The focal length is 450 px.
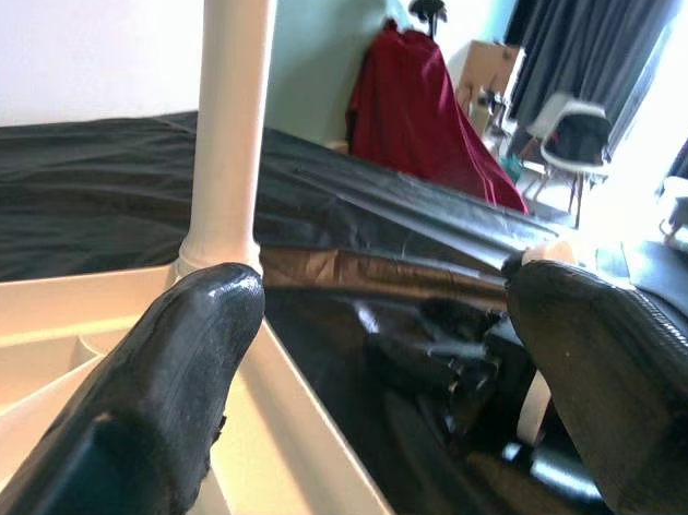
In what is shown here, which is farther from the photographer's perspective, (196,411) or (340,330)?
(340,330)

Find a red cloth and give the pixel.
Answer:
(420, 107)

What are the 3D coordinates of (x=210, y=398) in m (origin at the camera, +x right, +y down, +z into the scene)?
(-0.022, 0.023, 0.072)

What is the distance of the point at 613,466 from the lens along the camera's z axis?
0.07m

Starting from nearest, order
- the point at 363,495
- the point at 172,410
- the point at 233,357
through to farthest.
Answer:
1. the point at 172,410
2. the point at 233,357
3. the point at 363,495

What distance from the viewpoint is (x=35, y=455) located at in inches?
2.25

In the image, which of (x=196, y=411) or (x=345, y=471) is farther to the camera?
(x=345, y=471)

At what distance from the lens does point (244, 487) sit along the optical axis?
0.20 metres

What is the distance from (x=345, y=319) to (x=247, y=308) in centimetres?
26.0

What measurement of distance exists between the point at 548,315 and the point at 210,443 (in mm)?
66

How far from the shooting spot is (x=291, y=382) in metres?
0.24

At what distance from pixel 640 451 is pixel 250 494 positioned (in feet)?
0.57

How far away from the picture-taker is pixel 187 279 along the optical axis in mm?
82

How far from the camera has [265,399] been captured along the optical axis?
237 millimetres

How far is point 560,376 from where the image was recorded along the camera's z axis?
0.08 metres

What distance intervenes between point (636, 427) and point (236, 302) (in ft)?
0.23

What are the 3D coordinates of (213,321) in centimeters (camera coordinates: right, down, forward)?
(-2.2, 1.1, 7.6)

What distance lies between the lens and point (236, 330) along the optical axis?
8.4 centimetres
